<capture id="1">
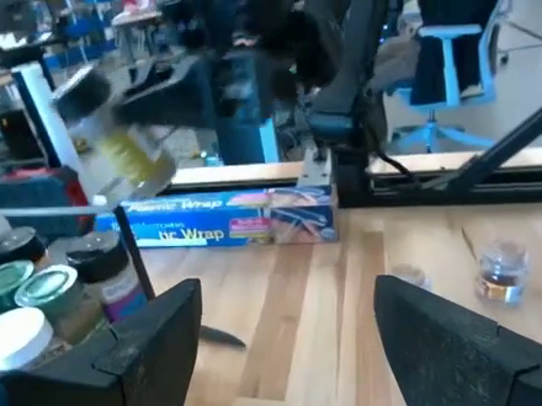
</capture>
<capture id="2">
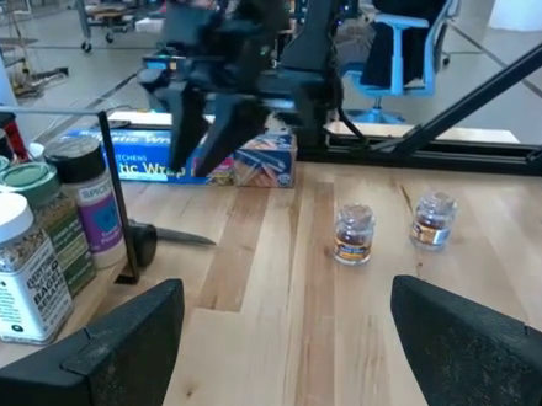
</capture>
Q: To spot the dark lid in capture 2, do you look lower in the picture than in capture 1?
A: no
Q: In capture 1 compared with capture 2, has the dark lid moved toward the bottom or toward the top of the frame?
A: toward the bottom
